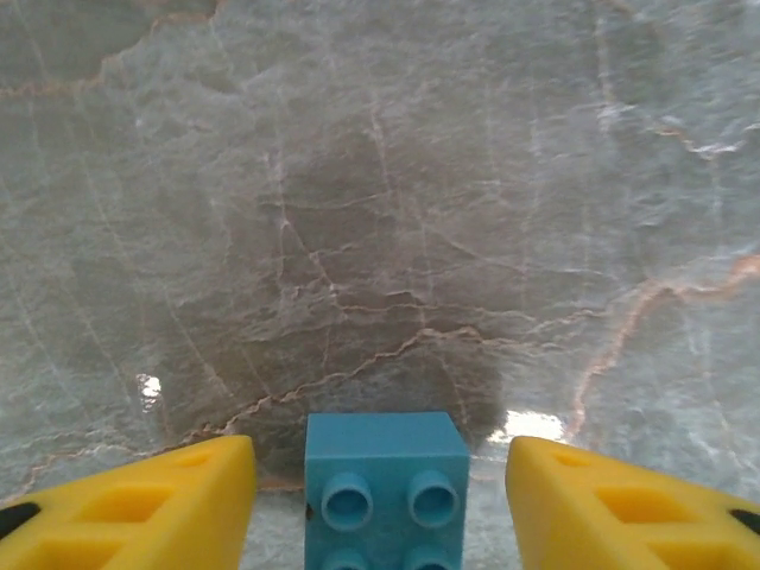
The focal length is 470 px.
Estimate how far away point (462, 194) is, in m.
0.100
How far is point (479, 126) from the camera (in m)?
0.098
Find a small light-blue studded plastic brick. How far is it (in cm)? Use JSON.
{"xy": [382, 487], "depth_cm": 8.9}
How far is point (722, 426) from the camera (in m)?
0.116
